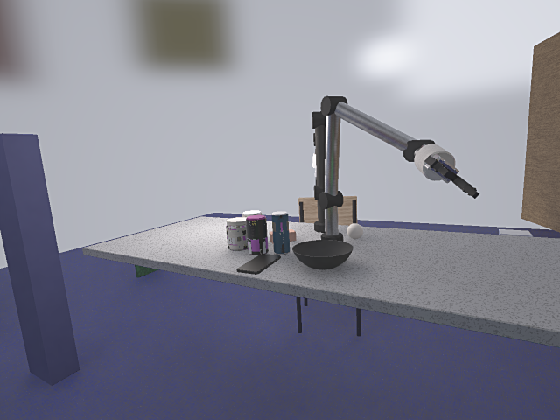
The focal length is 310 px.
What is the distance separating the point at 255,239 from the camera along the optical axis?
3.264 feet

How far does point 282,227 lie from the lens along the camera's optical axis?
3.221 ft

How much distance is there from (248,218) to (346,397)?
1092mm

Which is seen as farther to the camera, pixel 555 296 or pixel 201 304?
pixel 201 304

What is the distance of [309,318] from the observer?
224.6 cm

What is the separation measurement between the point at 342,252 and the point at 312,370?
1093 millimetres

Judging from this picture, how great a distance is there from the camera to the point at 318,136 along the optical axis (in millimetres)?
1186

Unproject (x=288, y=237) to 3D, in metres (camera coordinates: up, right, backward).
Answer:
(-0.088, 0.027, -1.001)

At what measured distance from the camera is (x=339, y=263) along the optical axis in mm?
826

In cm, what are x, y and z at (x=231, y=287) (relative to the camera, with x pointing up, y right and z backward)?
(-71.2, -44.6, -288.0)

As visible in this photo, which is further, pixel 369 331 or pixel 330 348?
pixel 369 331

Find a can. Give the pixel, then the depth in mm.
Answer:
[256,234], 992 mm

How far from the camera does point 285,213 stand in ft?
3.229

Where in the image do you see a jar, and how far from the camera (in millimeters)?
[236, 234], 1053 millimeters

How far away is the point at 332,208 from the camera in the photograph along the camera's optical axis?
105.1 cm

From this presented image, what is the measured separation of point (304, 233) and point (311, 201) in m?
1.052

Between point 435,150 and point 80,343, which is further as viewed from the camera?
point 80,343

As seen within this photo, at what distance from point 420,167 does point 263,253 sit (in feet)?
1.722

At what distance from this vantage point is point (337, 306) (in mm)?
2402

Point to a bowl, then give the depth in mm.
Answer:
(322, 251), 946 mm
